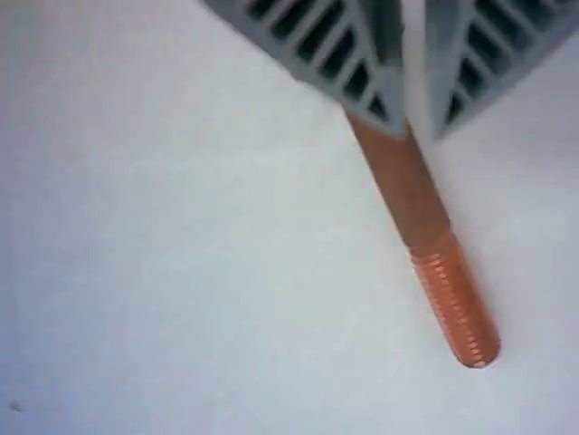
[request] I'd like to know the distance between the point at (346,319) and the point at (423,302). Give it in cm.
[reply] 3.3cm
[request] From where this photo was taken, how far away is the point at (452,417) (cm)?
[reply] 15.5cm
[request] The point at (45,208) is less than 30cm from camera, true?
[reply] yes
